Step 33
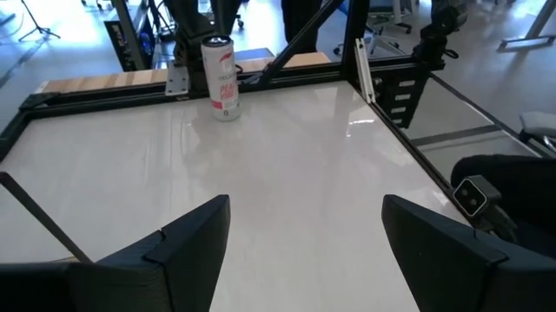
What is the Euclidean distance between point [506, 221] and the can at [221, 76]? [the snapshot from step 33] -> It's about 51 cm.
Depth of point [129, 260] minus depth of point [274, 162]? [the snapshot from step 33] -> Something like -46 cm.
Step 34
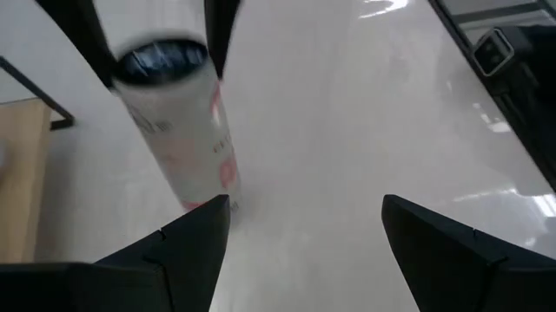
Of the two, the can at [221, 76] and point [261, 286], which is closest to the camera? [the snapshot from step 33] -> I'd say point [261, 286].
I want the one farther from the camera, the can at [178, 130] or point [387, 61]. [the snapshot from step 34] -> Probably point [387, 61].
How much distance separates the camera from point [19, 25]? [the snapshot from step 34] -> Maybe 41 cm.
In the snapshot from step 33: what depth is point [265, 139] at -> About 56 cm from the camera.
